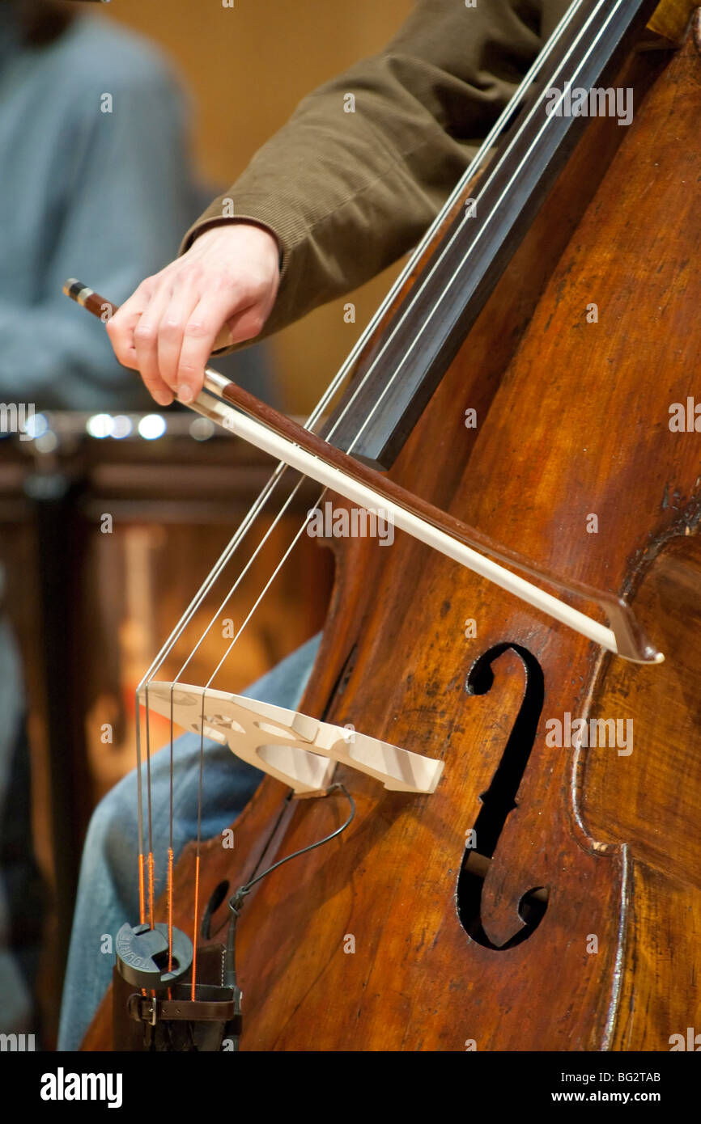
Q: Tell me how far into the scene the f-hole at (501, 801) sits, measured from the camera. Use meters. Tell me briefly.
A: Roughly 1.20m from the viewpoint.
Q: I want to know how far the bow stick at (401, 507) is from the camera. Use meters. Tell me briefly.
A: 1.22m.
Q: What's the z-distance of the surface at (465, 819) from the camera? Use meters. Tell me briefly.
A: I'd estimate 1.20m.
Q: What's the distance from my viewpoint to the black cable at (250, 885)? Use meters. Tell me briefly.
A: I'd estimate 1.26m.
Q: Range to the surface at (652, 141)? Use meters. Tell me briefly.
A: The surface at (652, 141) sits about 1.35m away.
Q: The f-hole at (501, 801) from the bow stick at (401, 507), distance? Use meters. Tell me briefly.
A: Around 0.23m, point to point.
Q: Please estimate how far the black cable at (250, 885) lies from the surface at (550, 326). Use meters. Tell me briefly.
A: I get 0.52m.
Q: Is the gap between the camera and the surface at (374, 846) smaller than 0.6m? True or false?
A: False
